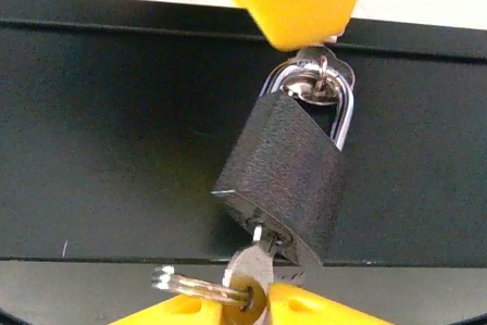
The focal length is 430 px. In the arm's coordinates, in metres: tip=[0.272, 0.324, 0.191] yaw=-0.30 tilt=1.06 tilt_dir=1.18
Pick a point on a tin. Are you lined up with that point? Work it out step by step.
Tin: pixel (60, 134)
Going straight down, the gripper lands at: (246, 307)
Offset right in the picture ≈ -0.050 m
Offset up in the picture ≈ 0.045 m
Picture right, in the arm's axes = (cos(yaw), sin(yaw)) = (cos(-0.30), sin(-0.30)) = (0.955, -0.296)
Picture up, in the arm's axes = (-sin(yaw), cos(yaw)) = (0.296, 0.955)
Move = offset right × picture right + offset up × picture up = -0.050 × (0.955, -0.296) + 0.045 × (0.296, 0.955) = (-0.034, 0.058) m
Target = tip + move = (0.272, 0.324) + (-0.034, 0.058) = (0.238, 0.382) m
Length of the move = √((-0.034)² + 0.058²) = 0.067 m
Lined up (within 0.02 m)? 0.067 ≥ 0.02, so no
